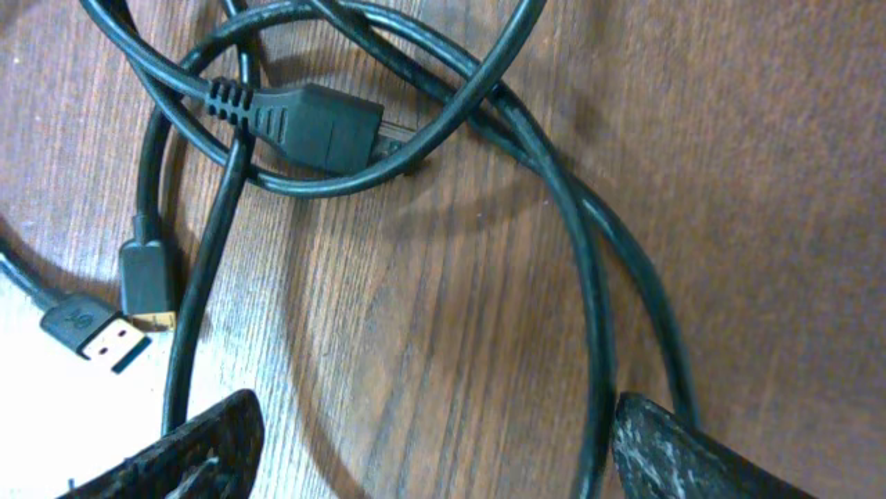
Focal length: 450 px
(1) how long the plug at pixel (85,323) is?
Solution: 1.1 in
